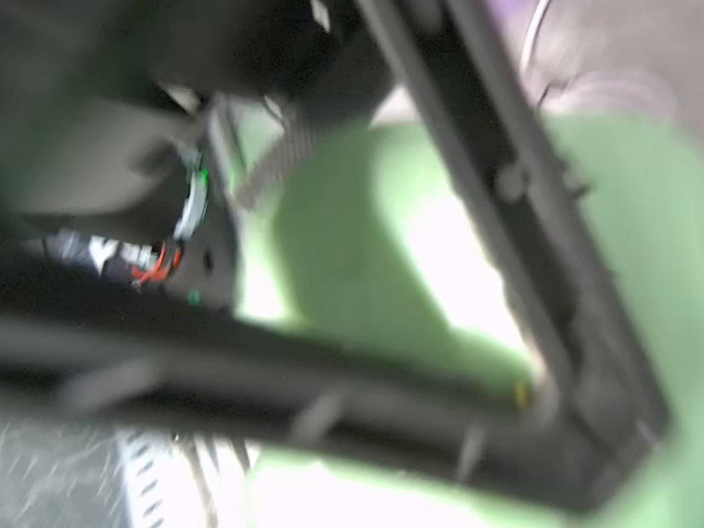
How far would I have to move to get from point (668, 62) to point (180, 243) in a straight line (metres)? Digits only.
0.304
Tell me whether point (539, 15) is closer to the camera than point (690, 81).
No
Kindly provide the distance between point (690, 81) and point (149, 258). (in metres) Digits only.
0.332
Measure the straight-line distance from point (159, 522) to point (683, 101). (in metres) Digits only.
0.355
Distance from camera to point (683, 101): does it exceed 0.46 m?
No
